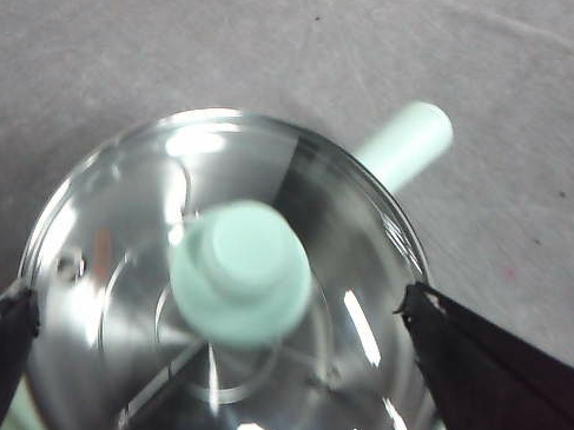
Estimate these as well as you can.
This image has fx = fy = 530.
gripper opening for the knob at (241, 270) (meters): 0.046
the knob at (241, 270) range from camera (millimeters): 164
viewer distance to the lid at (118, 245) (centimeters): 22.4
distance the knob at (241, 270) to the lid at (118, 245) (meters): 0.077
